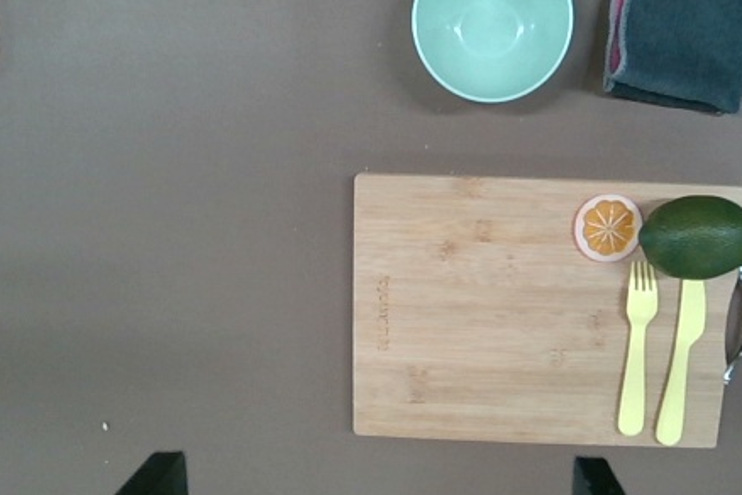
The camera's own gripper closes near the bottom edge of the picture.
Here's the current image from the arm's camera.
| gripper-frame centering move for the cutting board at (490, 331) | 2.7 inches to the right, 2.8 inches down |
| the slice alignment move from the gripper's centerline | 6.4 inches to the right, 0.9 inches up |
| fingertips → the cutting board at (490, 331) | 16.3 inches |
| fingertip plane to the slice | 15.2 inches |
